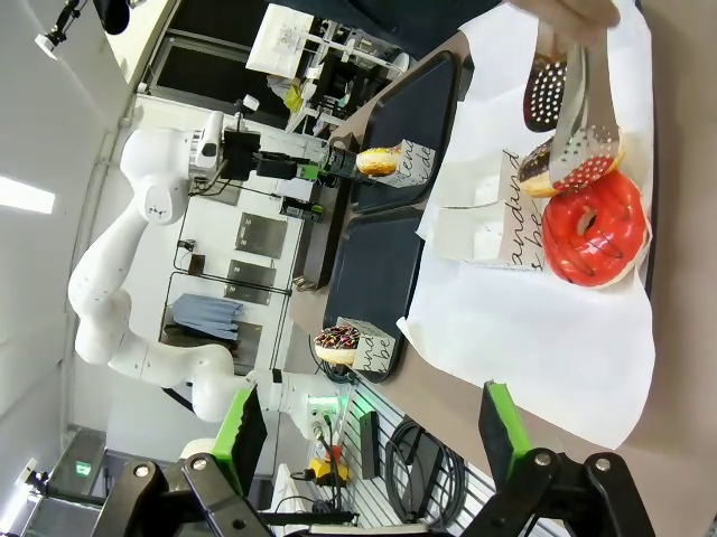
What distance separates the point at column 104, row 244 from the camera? 27.4 inches
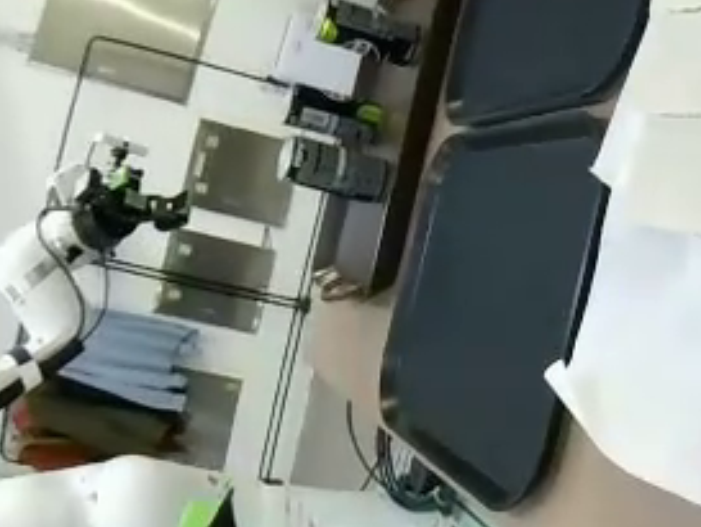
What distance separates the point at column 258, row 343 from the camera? 153.3 inches
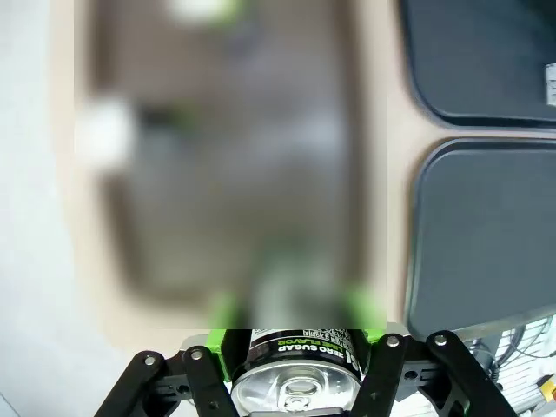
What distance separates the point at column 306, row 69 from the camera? 11.2 inches
